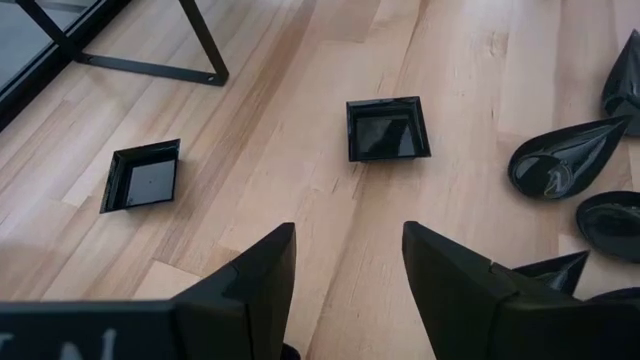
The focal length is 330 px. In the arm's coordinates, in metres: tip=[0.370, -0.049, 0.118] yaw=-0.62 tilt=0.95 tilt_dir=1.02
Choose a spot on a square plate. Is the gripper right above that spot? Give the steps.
Square plate: pixel (388, 130)
Spot straight below the gripper: (355, 317)
Error right in the picture ≈ 0.036 m
Error up in the picture ≈ 0.145 m
Picture right, in the arm's axes = (cos(yaw), sin(yaw)) = (cos(-0.62), sin(-0.62)) = (0.814, -0.581)
Picture up, in the arm's axes = (-sin(yaw), cos(yaw)) = (0.581, 0.814)
Move = error right * picture right + error up * picture up = 0.036 * (0.814, -0.581) + 0.145 * (0.581, 0.814) = (0.114, 0.097) m
New position = tip + move = (0.370, -0.049) + (0.114, 0.097) = (0.484, 0.048) m
Distance to move = sqrt(0.114^2 + 0.097^2) = 0.150 m
Lined up (within 0.02 m)? 0.150 >= 0.02, so no
